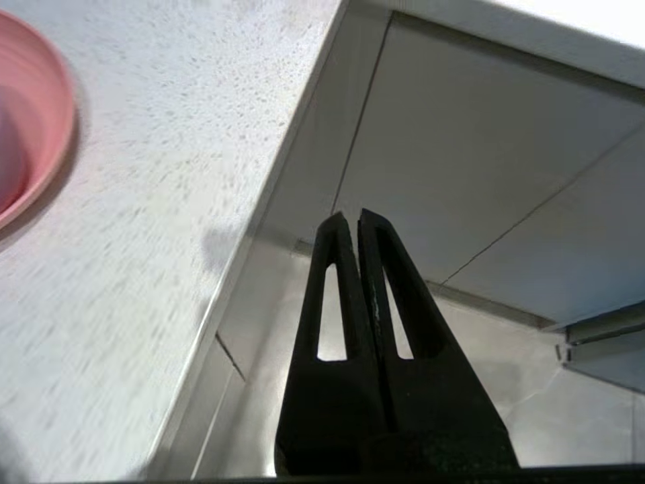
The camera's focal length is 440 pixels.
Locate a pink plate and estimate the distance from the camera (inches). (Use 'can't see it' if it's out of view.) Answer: x=46, y=101, 11.5 inches
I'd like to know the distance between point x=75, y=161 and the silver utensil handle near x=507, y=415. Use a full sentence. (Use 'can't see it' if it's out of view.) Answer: can't see it
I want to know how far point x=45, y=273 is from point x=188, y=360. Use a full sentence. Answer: In the real scene, point x=45, y=273 and point x=188, y=360 are separated by 4.1 inches, point to point.
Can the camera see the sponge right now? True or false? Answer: False
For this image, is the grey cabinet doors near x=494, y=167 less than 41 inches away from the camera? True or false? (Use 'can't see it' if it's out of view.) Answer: True
